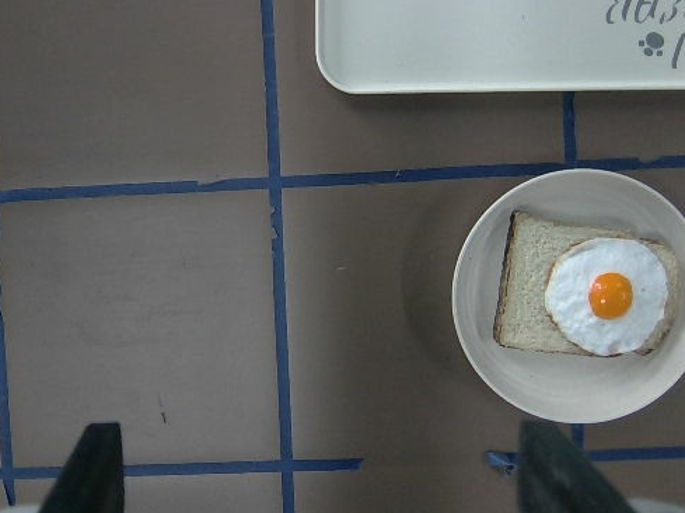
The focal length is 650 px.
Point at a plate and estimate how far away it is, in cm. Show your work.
Pixel: (566, 388)
Opposite edges: (580, 170), (580, 422)
Apparent span = 422 - 170 = 252 px
Physical span ~ 20.0 cm
Depth = focal length * physical span / apparent span = 650 * 20.0 / 252 = 51.6 cm
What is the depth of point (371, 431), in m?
0.542
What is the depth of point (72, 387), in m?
0.553
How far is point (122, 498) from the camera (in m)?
0.147
